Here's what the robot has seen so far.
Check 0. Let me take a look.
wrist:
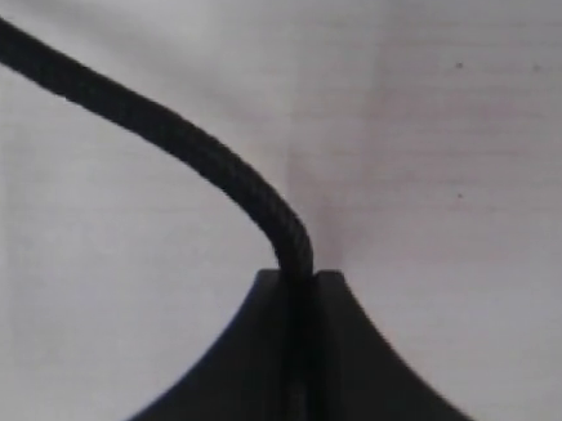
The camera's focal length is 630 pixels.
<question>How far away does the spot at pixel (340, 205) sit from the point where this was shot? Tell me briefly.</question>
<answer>It's roughly 13.8 centimetres from the lens.</answer>
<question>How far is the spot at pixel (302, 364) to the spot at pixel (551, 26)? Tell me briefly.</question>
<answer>About 8.2 centimetres.</answer>
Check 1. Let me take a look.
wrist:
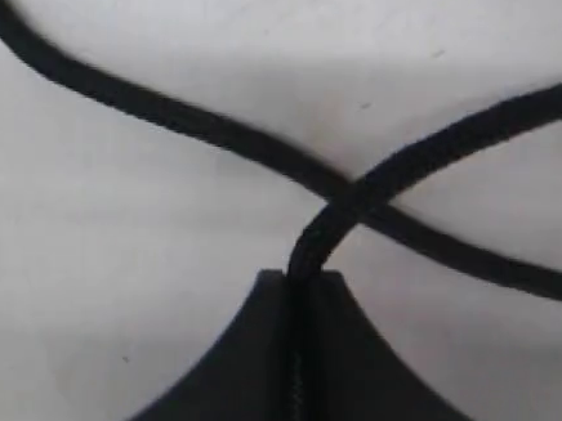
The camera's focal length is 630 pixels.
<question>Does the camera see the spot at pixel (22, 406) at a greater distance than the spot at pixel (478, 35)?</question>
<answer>Yes</answer>
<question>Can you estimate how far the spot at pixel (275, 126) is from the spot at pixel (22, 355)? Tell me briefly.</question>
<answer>~8.8 centimetres</answer>
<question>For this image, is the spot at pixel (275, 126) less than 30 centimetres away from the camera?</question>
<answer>Yes</answer>
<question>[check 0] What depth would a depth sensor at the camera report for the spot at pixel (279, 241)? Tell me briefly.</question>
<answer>About 11.6 centimetres from the camera.</answer>
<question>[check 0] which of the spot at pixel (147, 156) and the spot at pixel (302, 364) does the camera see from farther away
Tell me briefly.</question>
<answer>It's the spot at pixel (147, 156).</answer>
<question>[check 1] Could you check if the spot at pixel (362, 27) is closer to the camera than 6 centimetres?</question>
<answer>No</answer>
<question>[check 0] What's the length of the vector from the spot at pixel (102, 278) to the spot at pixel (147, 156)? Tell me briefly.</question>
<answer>About 3.1 centimetres.</answer>
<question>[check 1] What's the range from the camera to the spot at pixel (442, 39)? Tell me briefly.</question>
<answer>14.1 centimetres, roughly.</answer>
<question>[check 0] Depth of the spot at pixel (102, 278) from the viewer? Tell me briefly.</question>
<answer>14.2 centimetres, roughly.</answer>
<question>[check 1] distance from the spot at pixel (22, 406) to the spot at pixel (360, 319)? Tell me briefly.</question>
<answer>Roughly 11.3 centimetres in a straight line.</answer>
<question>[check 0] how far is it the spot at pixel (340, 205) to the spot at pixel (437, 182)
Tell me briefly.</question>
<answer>Close to 2.1 centimetres.</answer>
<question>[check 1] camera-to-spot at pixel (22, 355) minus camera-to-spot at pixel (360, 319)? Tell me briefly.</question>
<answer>6.9 centimetres more distance.</answer>
